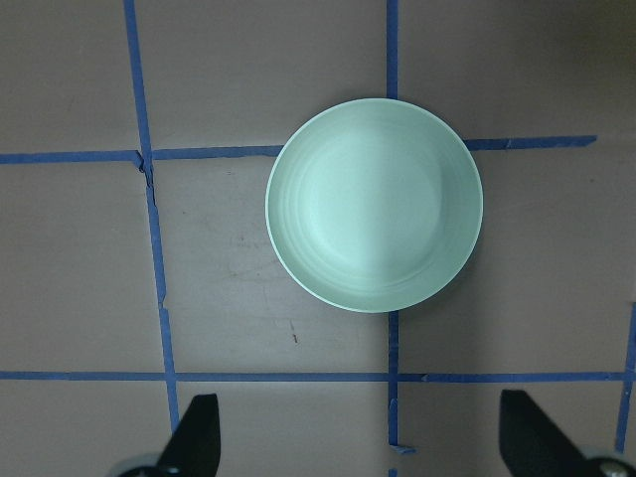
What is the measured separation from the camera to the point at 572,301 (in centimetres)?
46.1

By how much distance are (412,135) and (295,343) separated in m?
0.24

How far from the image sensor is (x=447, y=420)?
499mm

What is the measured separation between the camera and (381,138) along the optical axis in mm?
431

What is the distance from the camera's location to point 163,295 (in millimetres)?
486

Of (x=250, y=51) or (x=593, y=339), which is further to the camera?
(x=593, y=339)

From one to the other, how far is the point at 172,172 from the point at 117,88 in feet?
0.30

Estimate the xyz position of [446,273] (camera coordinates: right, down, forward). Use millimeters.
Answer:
(121, 32, 442)

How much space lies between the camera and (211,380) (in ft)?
1.66

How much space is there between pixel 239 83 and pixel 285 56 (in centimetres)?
5.0

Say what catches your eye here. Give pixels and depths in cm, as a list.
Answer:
- pale green plate [376,204]: 44.7 cm

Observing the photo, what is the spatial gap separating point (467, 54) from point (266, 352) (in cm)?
35.4

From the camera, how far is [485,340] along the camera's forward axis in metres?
0.48

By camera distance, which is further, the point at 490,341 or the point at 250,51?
the point at 490,341

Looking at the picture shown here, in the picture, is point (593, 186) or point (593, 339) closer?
point (593, 186)

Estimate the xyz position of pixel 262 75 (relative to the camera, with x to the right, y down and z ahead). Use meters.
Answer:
(-0.054, -0.154, 0.431)

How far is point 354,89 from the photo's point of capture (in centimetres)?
42.9

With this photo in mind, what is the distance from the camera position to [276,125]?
44.0cm
